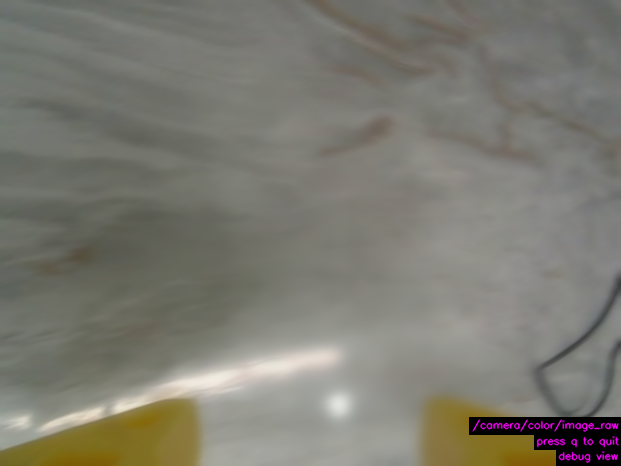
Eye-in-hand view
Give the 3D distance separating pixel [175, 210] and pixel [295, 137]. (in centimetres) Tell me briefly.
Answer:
Pixel [295, 137] lies at a distance from pixel [175, 210] of about 3.6 cm.
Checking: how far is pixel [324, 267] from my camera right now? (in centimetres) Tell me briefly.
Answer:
Pixel [324, 267] has a depth from the camera of 13.5 cm.
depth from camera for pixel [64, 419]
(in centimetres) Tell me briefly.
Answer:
In camera coordinates, pixel [64, 419] has a depth of 11.3 cm.
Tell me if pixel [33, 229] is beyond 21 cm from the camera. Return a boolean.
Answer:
False
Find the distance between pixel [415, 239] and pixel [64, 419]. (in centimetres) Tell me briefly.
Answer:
Taking depth into account, pixel [415, 239] and pixel [64, 419] are 10.5 cm apart.
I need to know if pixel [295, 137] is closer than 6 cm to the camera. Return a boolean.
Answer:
False
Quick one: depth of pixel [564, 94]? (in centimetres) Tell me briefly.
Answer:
Pixel [564, 94] sits 16.2 cm from the camera.
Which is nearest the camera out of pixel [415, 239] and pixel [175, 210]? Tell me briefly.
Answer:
Between pixel [175, 210] and pixel [415, 239], the nearer to the camera turns out to be pixel [175, 210].
